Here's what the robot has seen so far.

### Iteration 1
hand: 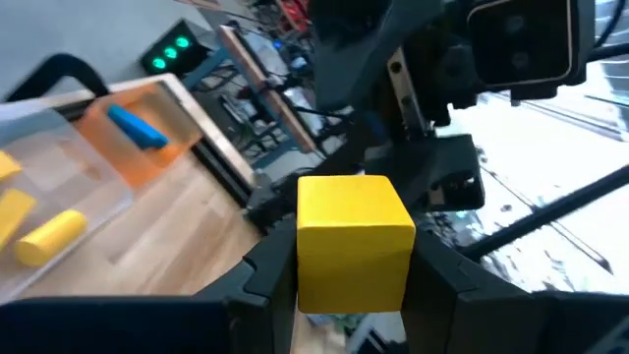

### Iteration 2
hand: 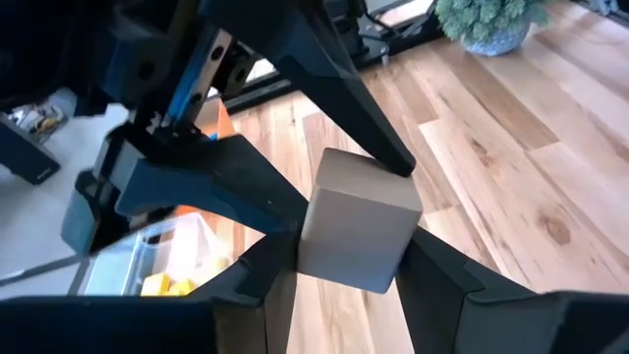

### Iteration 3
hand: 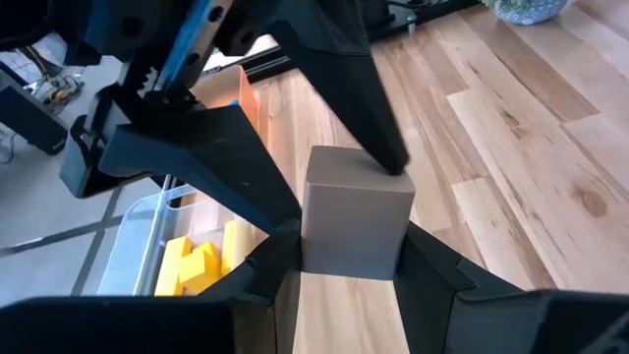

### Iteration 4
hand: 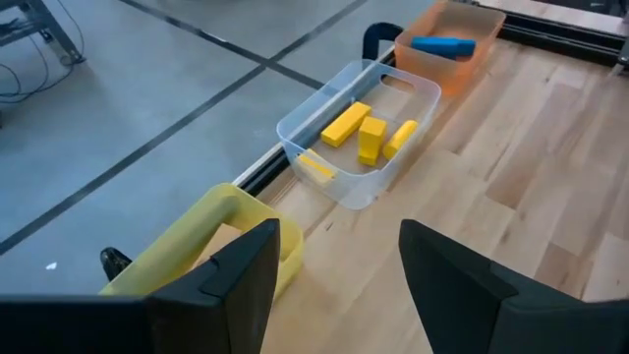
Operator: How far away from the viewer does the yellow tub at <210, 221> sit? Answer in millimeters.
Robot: The camera sees the yellow tub at <210, 221> at a depth of 378 mm.
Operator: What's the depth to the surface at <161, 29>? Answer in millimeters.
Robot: The surface at <161, 29> appears at a camera distance of 2735 mm.
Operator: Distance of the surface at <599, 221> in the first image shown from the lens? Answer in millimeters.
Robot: The estimated depth of the surface at <599, 221> in the first image shown from the camera is 3145 mm.
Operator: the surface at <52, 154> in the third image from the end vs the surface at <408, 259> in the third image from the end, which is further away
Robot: Out of the surface at <52, 154> in the third image from the end and the surface at <408, 259> in the third image from the end, the one further from the camera is the surface at <52, 154> in the third image from the end.
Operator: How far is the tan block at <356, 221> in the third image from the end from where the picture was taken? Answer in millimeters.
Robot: Relative to the camera, the tan block at <356, 221> in the third image from the end sits at a depth of 89 mm.
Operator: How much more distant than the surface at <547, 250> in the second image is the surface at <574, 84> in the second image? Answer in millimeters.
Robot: How much farther the surface at <574, 84> in the second image is than the surface at <547, 250> in the second image from the camera: 114 mm.
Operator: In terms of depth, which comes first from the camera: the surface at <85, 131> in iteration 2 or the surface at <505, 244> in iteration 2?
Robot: Weighing the surface at <85, 131> in iteration 2 against the surface at <505, 244> in iteration 2 for camera distance, the nearer is the surface at <505, 244> in iteration 2.
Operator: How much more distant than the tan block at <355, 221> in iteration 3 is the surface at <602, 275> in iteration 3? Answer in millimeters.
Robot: The depth of the surface at <602, 275> in iteration 3 minus the depth of the tan block at <355, 221> in iteration 3 comes out to 165 mm.
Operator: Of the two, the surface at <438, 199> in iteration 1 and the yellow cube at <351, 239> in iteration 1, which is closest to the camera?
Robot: In the comparison between the surface at <438, 199> in iteration 1 and the yellow cube at <351, 239> in iteration 1, the closer to the camera is the yellow cube at <351, 239> in iteration 1.
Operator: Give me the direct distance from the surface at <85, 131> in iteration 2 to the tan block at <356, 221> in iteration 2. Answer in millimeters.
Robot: The straight-line distance between the surface at <85, 131> in iteration 2 and the tan block at <356, 221> in iteration 2 is 4036 mm.
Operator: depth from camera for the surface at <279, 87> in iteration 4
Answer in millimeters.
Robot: The camera is separated from the surface at <279, 87> in iteration 4 by 2064 mm.
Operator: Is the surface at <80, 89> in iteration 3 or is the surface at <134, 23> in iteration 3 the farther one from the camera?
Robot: Of the surface at <80, 89> in iteration 3 and the surface at <134, 23> in iteration 3, the more distant from the viewpoint is the surface at <80, 89> in iteration 3.
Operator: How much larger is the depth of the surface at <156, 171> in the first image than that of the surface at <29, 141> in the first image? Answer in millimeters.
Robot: With the surface at <29, 141> in the first image set to zero depth, the surface at <156, 171> in the first image sits at 115 mm.
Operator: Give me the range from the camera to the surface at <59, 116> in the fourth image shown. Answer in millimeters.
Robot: The range from the camera to the surface at <59, 116> in the fourth image shown is 2057 mm.
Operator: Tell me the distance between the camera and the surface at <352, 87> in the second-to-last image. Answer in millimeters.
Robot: Looking through the camera, the surface at <352, 87> in the second-to-last image is about 104 mm away.
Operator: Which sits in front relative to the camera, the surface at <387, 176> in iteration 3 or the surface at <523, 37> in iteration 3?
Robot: Weighing the surface at <387, 176> in iteration 3 against the surface at <523, 37> in iteration 3 for camera distance, the nearer is the surface at <387, 176> in iteration 3.
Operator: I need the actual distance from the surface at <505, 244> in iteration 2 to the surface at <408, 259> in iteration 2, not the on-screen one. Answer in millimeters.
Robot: The segment joining the surface at <505, 244> in iteration 2 and the surface at <408, 259> in iteration 2 has a length of 276 mm.
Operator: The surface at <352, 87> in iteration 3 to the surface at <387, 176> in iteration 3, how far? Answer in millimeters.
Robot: Between the surface at <352, 87> in iteration 3 and the surface at <387, 176> in iteration 3, the distance is 31 mm.
